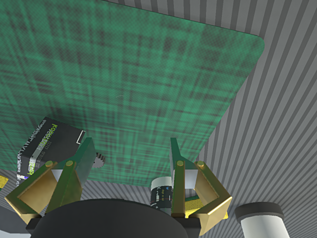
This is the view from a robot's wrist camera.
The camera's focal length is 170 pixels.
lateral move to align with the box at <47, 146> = left: 85 mm
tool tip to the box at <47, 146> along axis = 7 mm
